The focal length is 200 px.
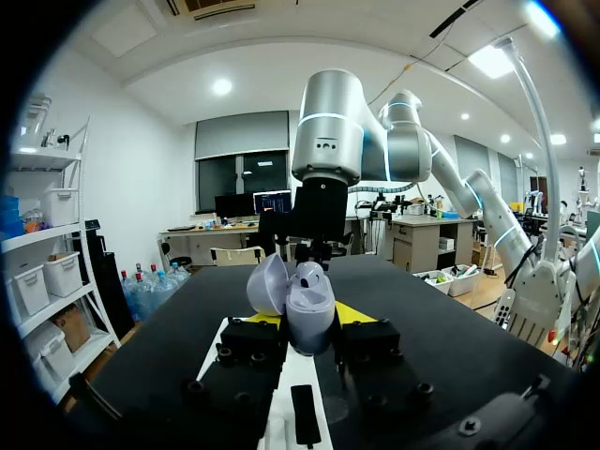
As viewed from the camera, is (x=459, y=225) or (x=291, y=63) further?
(x=459, y=225)

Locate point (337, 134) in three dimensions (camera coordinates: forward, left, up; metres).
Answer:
(0.225, -0.036, 0.118)

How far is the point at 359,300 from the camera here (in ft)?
1.324

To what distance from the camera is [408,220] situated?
1851mm

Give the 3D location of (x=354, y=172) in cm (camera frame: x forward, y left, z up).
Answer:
(23.8, -5.8, 7.1)

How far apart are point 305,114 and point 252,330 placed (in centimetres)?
26.5

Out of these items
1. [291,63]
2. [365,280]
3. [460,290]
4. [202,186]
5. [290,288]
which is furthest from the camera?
[202,186]

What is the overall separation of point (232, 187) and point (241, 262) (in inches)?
74.00

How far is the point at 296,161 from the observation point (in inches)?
9.68

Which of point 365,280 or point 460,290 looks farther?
point 460,290

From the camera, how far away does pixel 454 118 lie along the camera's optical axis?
236.3 centimetres

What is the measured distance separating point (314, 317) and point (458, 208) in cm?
69.8

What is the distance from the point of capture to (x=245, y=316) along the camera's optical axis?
35.4 centimetres

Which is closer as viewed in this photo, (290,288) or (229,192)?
(290,288)

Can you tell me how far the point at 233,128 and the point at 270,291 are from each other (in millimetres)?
3335

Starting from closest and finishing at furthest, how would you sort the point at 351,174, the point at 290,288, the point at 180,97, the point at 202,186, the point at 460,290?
the point at 290,288
the point at 351,174
the point at 460,290
the point at 180,97
the point at 202,186

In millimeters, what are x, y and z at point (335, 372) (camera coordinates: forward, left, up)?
(207, -34, -188)

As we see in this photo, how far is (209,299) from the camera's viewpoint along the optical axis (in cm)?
41.7

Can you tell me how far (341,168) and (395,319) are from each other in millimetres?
282

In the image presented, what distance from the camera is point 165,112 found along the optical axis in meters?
1.923

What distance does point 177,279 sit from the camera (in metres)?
1.446

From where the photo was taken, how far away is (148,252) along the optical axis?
183.3 centimetres

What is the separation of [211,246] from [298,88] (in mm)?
2553
